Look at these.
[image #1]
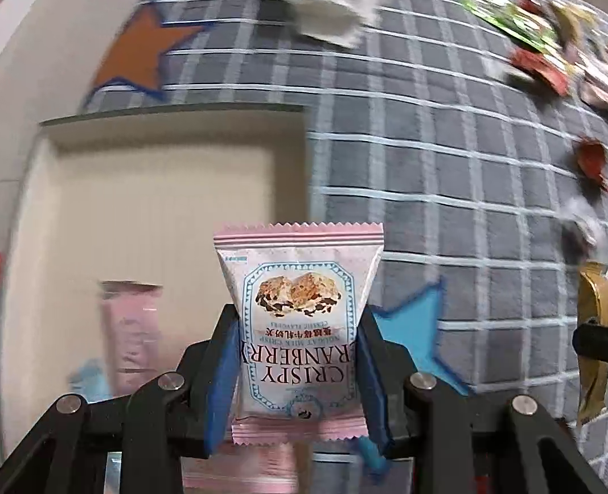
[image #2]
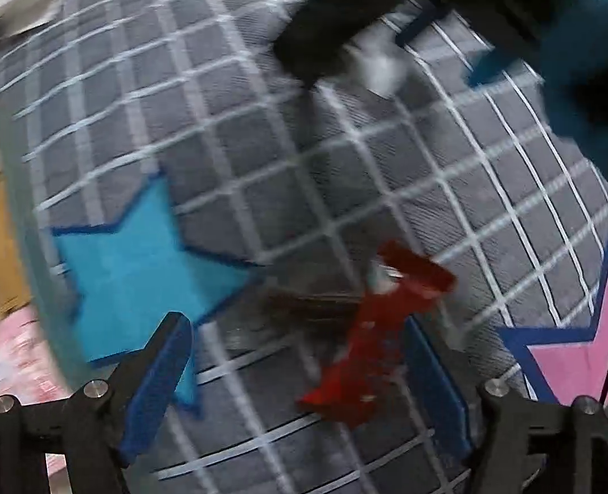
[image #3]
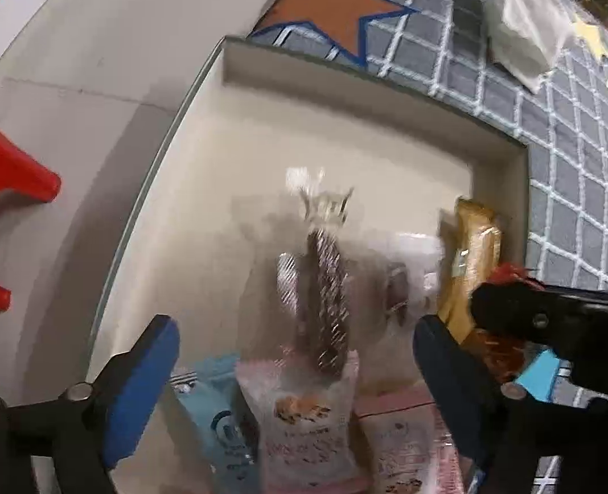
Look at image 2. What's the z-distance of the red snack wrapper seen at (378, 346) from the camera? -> 16.5 cm
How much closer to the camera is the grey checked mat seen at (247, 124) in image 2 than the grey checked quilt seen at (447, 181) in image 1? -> 4.4 cm
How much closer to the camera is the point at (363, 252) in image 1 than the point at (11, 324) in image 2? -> 2.3 cm
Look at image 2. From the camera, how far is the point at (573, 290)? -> 19.7 cm
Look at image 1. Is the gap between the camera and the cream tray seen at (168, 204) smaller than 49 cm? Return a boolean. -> true
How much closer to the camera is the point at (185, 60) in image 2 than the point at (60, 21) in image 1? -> 81.1 cm
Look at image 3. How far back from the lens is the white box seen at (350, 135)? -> 21.5 cm
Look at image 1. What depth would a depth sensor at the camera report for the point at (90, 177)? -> 23.1 cm
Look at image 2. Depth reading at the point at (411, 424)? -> 17.1 cm
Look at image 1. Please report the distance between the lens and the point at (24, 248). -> 20.0 cm
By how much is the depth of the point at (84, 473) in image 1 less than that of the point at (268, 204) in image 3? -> 14.9 cm
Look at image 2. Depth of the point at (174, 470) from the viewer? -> 15.4 cm
